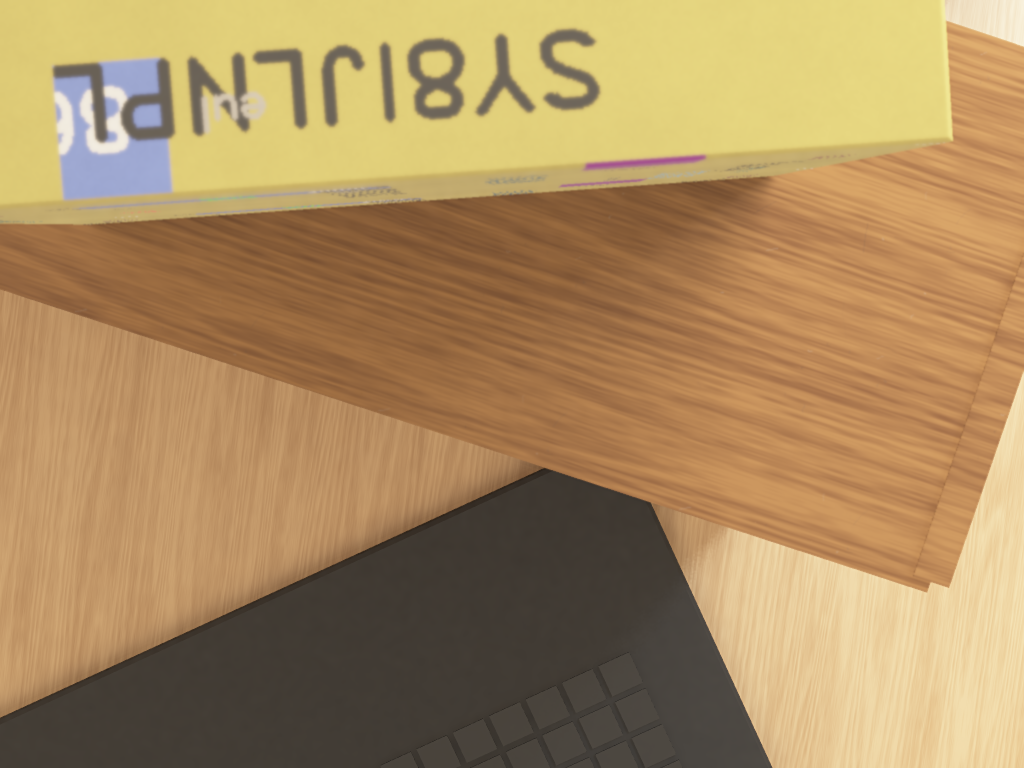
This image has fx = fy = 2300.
the point at [271, 750] distance from lens	109.5 cm
distance from camera to the point at [35, 335]	109.3 cm
the point at [517, 181] compared to the point at [509, 485], nearer	the point at [517, 181]
